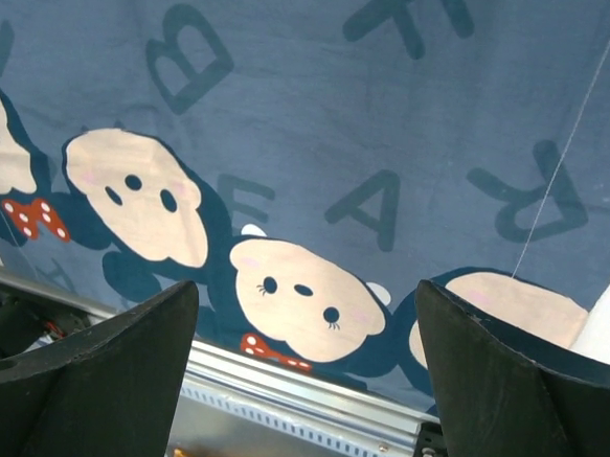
distance between the surface at 445,52 and the surface at 70,395 (centimeters):
20
camera range to the surface at 81,16 (centimeters):
26
the surface at 81,16 → the surface at 109,326 length (centimeters):
24
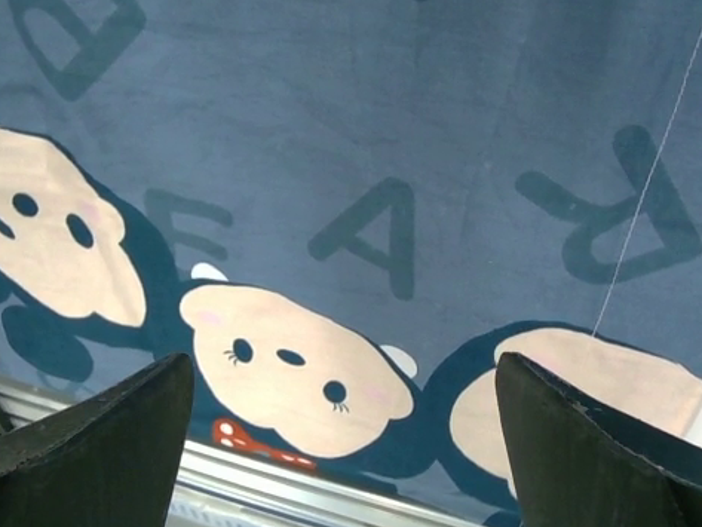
distance between the surface at 438,57 and the surface at 514,168 (centimeters):
5
camera range to the surface at 447,414 (centimeters):
30
the surface at 628,61 → the surface at 27,374 length (centimeters):
44
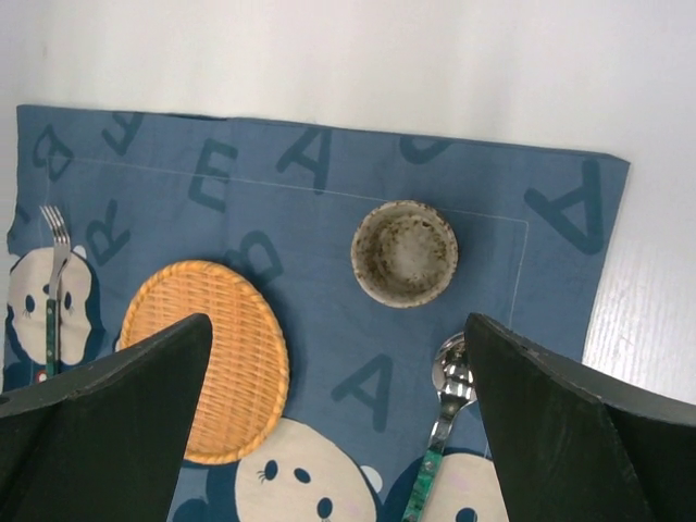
distance between the surface at 426,221 and the surface at 514,129 (centimeters):
9
camera range to the surface at 502,112 (centimeters):
30
the surface at 113,30 → the surface at 122,323 length (centimeters):
29
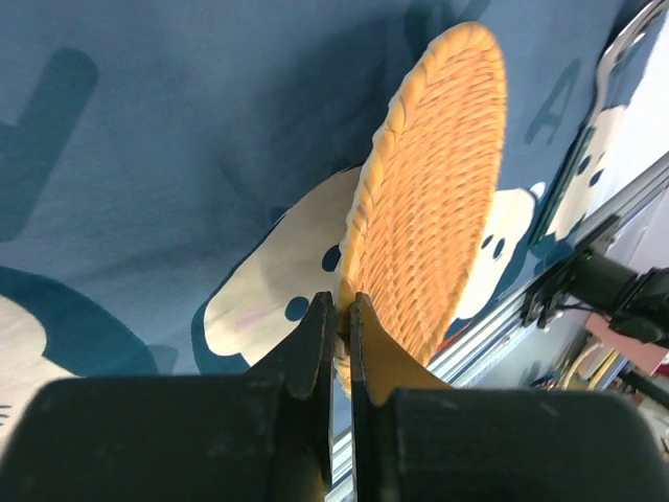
distance between the surface at 321,384 and the surface at 566,307 (centimeters):
54
camera range to the surface at 566,307 (centimeters):
52
the surface at 546,32 → the surface at 249,339 length (centimeters):
23
